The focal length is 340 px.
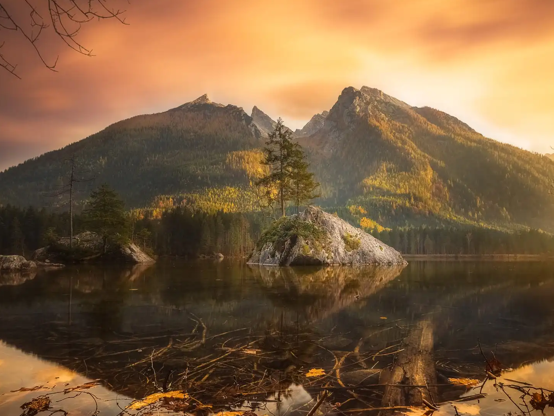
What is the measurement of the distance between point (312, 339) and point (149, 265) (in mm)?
35693

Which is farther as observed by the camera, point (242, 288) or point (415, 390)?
point (242, 288)

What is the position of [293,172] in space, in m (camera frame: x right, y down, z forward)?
(1.92, -3.81, 37.47)

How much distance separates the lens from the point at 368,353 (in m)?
6.33

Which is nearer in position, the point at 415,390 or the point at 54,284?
the point at 415,390

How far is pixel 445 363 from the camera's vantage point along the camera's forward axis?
5.65 m

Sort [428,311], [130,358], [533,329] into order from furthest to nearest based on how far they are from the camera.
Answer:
[428,311] → [533,329] → [130,358]

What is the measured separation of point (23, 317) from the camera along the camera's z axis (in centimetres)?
1063

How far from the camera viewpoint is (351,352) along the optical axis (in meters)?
6.40

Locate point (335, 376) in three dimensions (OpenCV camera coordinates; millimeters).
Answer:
(896, 2543, 5117)

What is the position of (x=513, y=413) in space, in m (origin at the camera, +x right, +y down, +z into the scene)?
(2.74, 2.38, 3.70)

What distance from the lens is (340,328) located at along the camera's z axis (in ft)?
27.4

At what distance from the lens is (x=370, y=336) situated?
301 inches

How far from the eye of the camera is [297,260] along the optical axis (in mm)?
32578

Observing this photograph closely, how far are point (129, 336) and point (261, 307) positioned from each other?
429 cm

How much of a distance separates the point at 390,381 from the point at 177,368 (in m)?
3.43

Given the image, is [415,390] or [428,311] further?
[428,311]

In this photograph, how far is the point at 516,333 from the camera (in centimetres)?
775

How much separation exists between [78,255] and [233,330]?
127 feet

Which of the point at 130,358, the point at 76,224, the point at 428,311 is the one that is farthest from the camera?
the point at 76,224

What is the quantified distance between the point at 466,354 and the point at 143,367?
577 centimetres

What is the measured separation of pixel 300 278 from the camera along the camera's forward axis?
832 inches

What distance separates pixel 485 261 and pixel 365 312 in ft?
165
